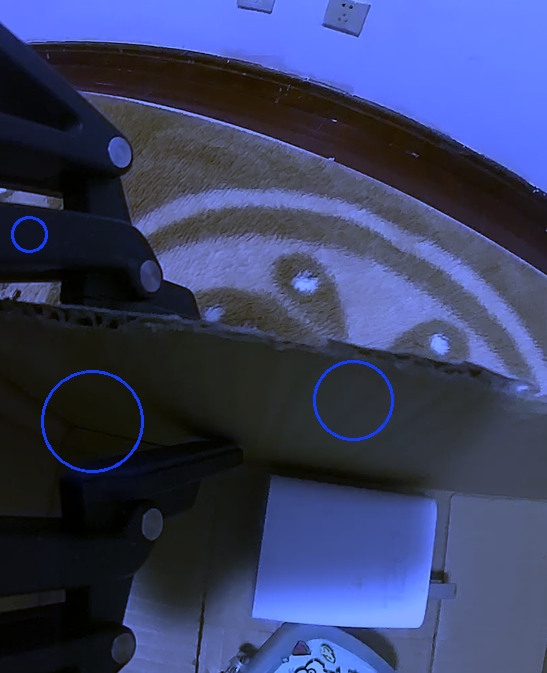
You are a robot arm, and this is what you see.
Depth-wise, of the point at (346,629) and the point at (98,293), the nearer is the point at (98,293).
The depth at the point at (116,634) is 6 centimetres.
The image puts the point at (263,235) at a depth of 22 centimetres.
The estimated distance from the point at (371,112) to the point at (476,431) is 100 centimetres.
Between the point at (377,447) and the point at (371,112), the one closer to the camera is the point at (377,447).
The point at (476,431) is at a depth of 8 centimetres.
